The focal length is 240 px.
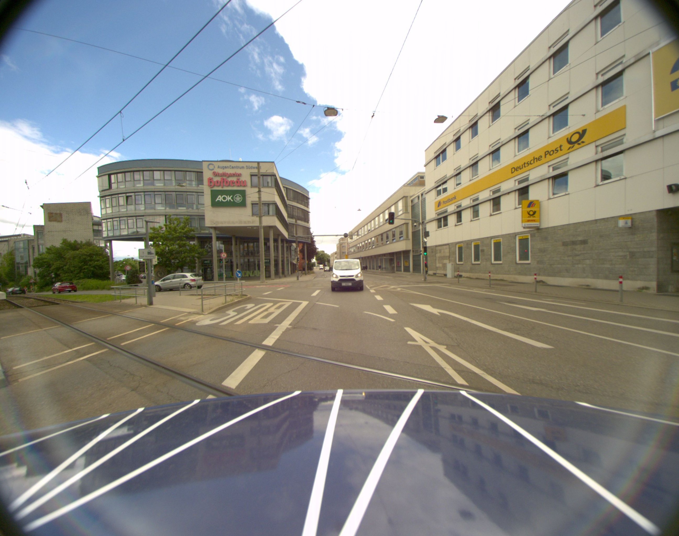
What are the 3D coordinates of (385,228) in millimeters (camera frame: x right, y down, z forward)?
(8402, -7904, 44898)

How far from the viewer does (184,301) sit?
44.2ft

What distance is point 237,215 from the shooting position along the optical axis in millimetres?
28695

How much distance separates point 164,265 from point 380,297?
29.0 metres

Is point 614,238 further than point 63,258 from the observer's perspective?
No

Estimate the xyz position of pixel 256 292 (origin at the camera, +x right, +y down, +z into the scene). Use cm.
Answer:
(-607, 158, 1706)

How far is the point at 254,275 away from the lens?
4239 centimetres

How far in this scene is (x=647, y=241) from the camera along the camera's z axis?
9.97 metres

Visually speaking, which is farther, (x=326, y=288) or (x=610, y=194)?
(x=326, y=288)

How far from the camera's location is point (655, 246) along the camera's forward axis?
973 centimetres

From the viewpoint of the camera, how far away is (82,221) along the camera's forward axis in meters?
50.8

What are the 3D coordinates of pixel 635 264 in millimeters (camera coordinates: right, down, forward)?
(12779, -256, 10339)

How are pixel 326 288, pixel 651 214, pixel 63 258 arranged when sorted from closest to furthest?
pixel 651 214
pixel 326 288
pixel 63 258

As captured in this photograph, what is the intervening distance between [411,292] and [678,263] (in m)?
10.7

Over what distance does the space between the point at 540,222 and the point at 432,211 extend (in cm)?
1383

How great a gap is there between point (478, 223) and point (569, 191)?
22.8 feet

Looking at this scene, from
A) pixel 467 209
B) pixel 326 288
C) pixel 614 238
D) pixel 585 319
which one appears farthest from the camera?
pixel 467 209

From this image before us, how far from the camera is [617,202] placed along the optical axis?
10863 millimetres

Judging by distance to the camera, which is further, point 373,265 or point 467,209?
point 373,265

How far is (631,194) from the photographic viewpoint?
1036cm

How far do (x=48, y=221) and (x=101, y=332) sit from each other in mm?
66172

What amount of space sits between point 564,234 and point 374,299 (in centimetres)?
1148

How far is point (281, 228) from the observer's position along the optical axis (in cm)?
3407
